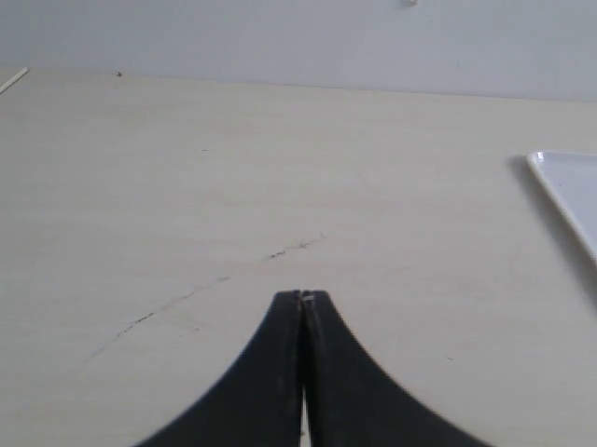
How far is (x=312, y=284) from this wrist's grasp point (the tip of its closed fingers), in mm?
233

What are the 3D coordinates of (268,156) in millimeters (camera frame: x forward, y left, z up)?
(493, 31, 49)

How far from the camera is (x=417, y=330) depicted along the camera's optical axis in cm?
32.3

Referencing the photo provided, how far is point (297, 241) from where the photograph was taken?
38.8cm

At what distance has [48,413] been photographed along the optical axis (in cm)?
26.0

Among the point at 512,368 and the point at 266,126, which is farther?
the point at 266,126

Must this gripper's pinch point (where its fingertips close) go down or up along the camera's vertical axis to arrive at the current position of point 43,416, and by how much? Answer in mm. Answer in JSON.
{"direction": "down", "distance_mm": 88}

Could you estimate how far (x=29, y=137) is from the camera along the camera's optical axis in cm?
49.2

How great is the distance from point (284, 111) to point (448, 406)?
0.401 m

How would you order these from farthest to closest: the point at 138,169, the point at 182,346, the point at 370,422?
the point at 138,169 > the point at 182,346 > the point at 370,422

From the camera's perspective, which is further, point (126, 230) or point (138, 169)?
point (138, 169)

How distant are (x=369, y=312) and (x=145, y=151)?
294mm

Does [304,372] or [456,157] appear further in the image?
[456,157]

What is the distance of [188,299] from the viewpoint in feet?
1.085

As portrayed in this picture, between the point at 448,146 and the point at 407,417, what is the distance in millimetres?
506

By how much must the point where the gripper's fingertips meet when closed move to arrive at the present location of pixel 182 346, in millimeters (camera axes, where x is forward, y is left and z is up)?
(180, 76, -62)

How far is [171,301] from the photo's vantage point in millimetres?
329

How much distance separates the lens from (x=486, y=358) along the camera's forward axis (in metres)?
0.309

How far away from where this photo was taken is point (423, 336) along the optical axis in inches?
12.57

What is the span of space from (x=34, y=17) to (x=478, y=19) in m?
0.566

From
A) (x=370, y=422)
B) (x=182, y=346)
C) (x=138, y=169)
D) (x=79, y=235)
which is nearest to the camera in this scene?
(x=370, y=422)

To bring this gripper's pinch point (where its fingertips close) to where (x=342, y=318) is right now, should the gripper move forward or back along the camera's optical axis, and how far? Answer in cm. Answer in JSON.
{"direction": "forward", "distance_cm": 20.7}

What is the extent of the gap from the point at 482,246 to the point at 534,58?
0.359 m

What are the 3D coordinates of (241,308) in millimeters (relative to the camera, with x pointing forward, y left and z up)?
(327, 40, -76)

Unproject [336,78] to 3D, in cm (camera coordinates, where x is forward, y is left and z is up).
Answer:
(64.2, -5.5, 17.4)

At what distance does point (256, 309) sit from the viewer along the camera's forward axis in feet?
1.074

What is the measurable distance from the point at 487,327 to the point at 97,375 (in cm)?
26.1
